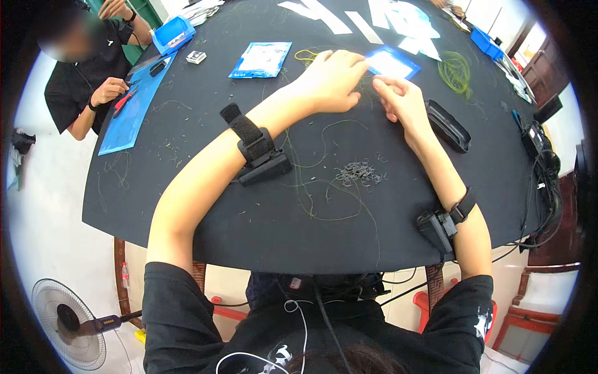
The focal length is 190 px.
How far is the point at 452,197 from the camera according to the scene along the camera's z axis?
7.49 inches

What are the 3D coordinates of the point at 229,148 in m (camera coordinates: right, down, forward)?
(-0.071, -0.040, 0.182)

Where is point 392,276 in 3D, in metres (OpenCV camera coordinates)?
(0.523, 0.496, 0.887)

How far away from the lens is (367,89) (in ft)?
0.949

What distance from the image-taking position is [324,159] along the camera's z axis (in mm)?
264

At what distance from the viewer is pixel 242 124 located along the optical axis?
0.187 meters

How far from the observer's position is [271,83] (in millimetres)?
302

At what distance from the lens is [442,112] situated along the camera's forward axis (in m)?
0.259

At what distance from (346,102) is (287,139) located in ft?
0.330

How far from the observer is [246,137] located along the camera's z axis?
0.606 ft

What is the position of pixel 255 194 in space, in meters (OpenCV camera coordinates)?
(-0.059, 0.009, 0.259)

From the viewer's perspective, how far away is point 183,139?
293 millimetres

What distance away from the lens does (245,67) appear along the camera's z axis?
322mm
